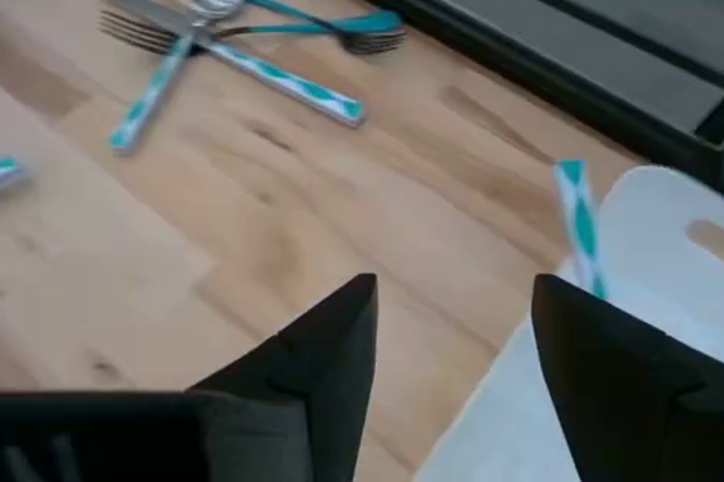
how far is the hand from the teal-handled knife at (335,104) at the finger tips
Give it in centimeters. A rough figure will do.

Looks like 24 cm.

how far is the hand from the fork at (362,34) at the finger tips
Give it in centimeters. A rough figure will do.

Looks like 31 cm.

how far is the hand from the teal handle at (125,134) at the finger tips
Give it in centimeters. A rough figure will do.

Looks like 27 cm.

